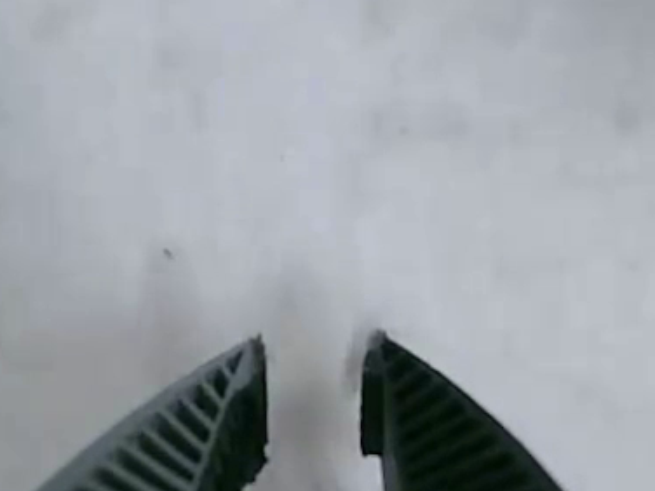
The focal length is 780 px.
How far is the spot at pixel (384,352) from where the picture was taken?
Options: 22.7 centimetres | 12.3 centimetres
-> 12.3 centimetres
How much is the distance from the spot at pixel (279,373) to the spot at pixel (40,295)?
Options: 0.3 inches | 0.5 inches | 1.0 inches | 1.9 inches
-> 1.9 inches
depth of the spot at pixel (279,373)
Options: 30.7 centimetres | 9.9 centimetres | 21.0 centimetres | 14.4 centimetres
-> 14.4 centimetres
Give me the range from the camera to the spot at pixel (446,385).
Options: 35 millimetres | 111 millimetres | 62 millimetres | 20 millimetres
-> 111 millimetres
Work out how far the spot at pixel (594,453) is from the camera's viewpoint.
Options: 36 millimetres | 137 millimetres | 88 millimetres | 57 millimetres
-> 137 millimetres
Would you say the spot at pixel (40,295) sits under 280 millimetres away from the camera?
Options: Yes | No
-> Yes
